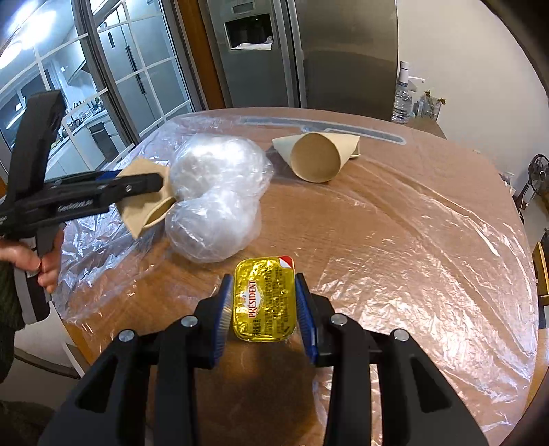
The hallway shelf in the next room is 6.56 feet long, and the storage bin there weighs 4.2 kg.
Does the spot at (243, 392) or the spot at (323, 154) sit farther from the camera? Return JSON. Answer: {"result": "spot at (323, 154)"}
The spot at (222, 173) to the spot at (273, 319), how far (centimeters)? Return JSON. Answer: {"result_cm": 10.5}
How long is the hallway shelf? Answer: The hallway shelf is 6.56 feet long.
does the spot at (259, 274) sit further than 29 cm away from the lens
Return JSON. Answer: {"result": false}
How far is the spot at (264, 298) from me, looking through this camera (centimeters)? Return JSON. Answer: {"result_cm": 11.1}
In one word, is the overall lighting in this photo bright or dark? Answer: Bright
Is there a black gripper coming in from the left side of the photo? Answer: Yes, there is.
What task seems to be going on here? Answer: Picking up items with grippers
